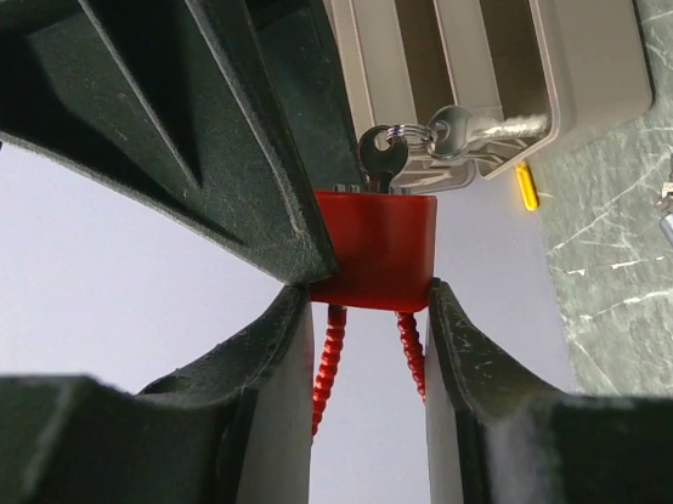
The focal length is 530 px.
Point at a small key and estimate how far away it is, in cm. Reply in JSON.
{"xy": [382, 163], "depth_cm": 16.6}
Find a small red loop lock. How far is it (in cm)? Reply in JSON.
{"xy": [378, 224], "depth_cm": 13.6}
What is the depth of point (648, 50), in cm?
47.5
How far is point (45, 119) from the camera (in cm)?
12.1
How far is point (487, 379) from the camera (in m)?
0.079
